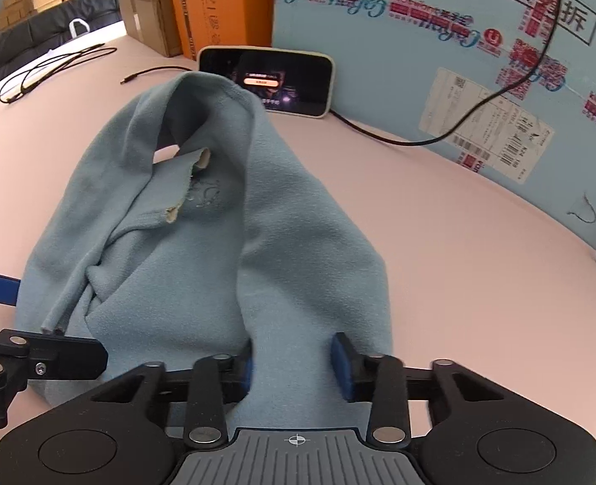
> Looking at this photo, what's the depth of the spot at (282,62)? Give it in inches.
11.4 inches.
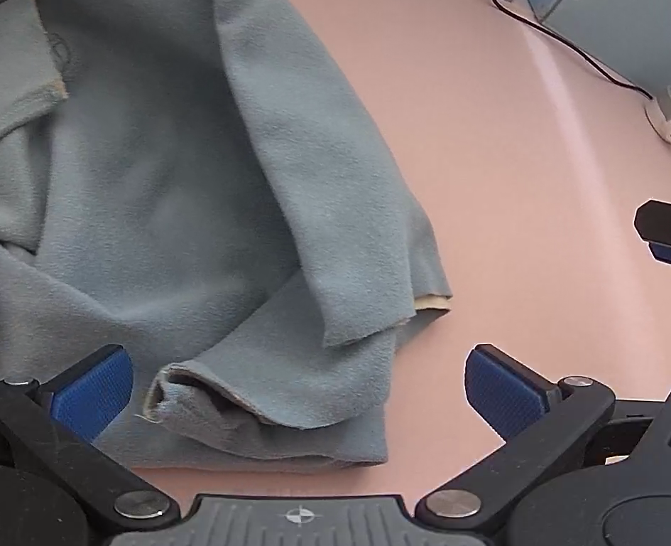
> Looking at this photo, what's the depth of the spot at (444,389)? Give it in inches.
9.7 inches.
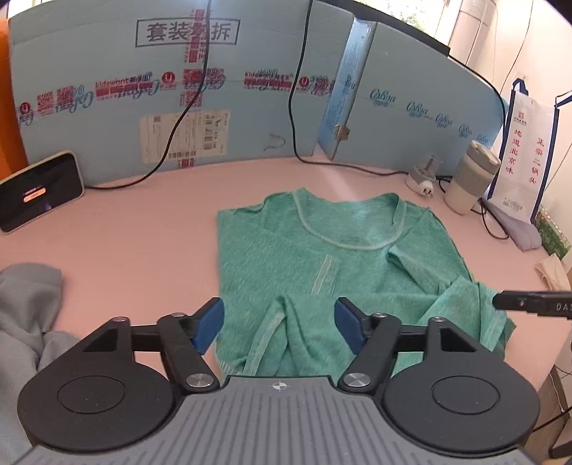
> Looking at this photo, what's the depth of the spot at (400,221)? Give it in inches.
15.4 inches.
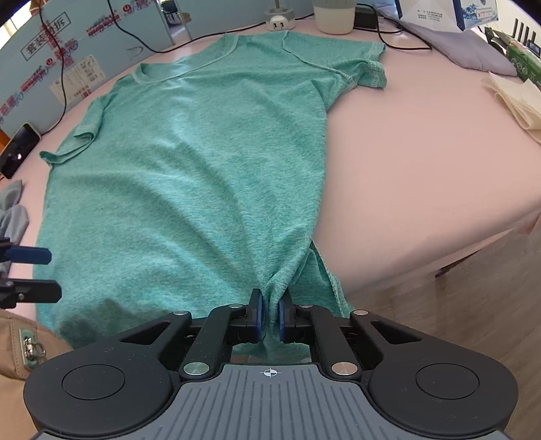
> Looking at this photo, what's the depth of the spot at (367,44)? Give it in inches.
11.6 inches.
